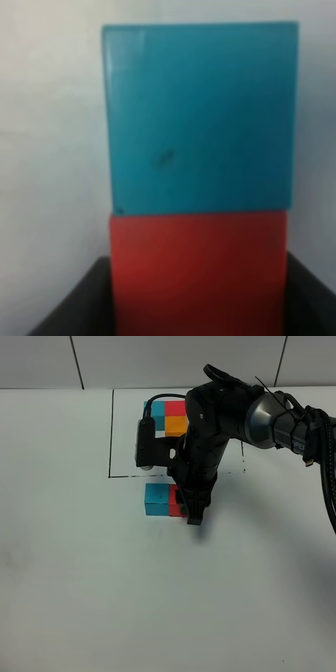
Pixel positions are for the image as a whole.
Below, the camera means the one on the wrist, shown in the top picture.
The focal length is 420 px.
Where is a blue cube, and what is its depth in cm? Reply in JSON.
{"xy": [199, 115], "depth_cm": 8.7}
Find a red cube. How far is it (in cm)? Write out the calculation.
Pixel: (199, 273)
Edges: (111, 273), (286, 273)
Apparent size = 286 − 111 = 175 px
True size ≈ 4.0 cm
Distance from the camera = focal length × true size / apparent size = 420 × 4.0 / 175 = 9.6 cm
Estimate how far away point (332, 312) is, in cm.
8.5
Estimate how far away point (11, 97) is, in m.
0.125
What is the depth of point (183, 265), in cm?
9.5
